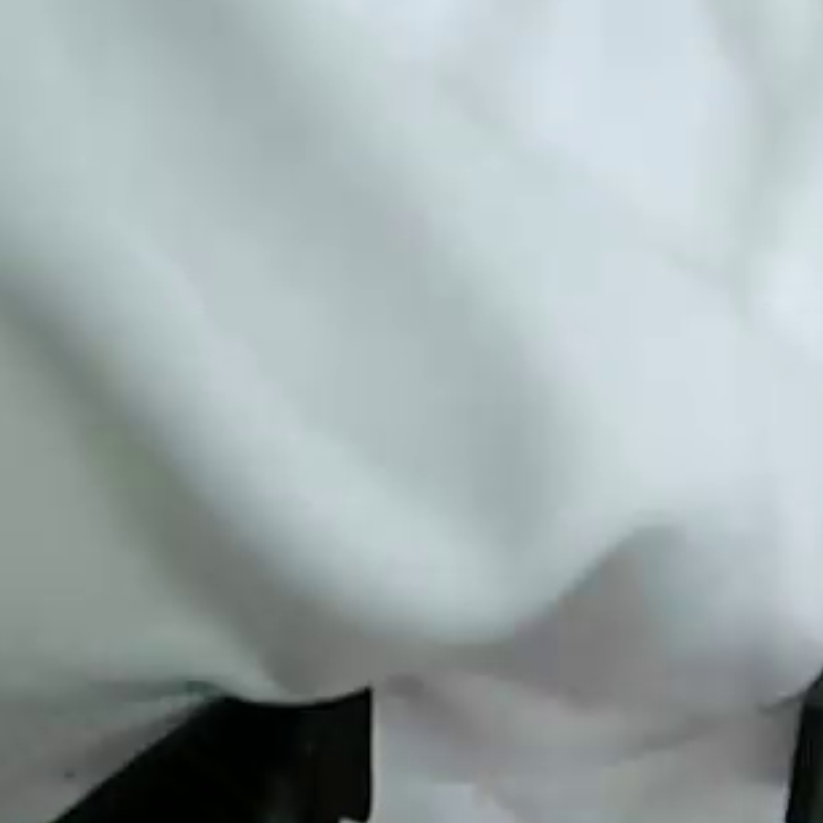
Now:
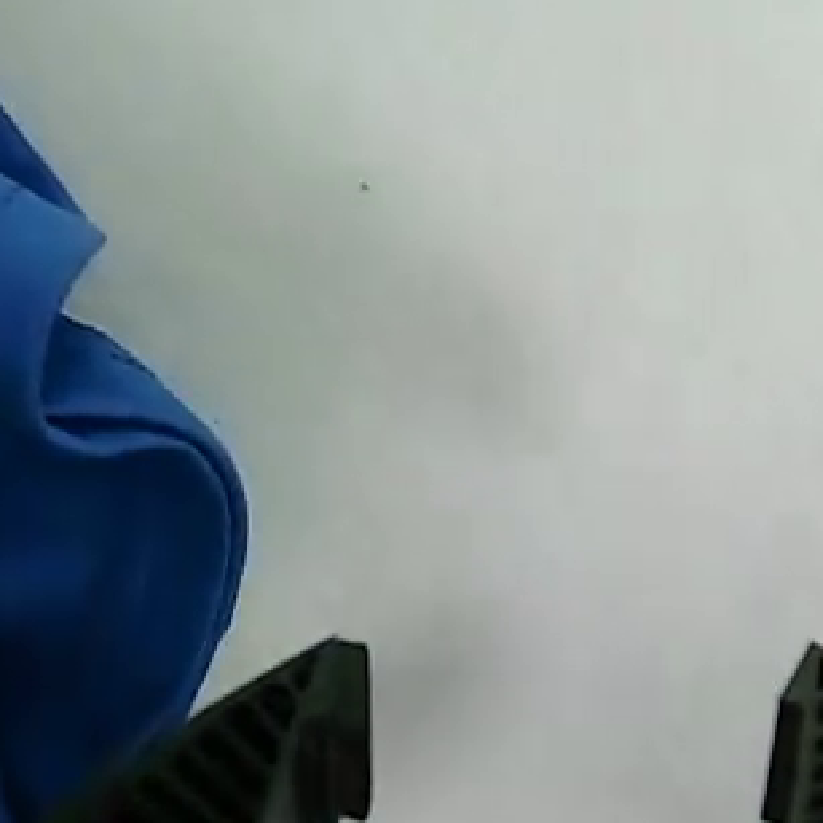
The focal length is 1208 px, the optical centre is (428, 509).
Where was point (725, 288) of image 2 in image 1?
out of view
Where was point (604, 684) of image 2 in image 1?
out of view
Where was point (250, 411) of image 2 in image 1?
out of view
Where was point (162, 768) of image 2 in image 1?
on the gripper
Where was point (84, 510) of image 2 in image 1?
out of view
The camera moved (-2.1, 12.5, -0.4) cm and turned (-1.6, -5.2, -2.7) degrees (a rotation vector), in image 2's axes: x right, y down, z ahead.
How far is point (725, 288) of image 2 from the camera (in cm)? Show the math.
Match in image 1: out of view, so can't triangulate
Estimated depth ≈ 15.8 cm
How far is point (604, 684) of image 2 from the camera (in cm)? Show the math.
Match in image 1: out of view, so can't triangulate
Estimated depth ≈ 17.4 cm
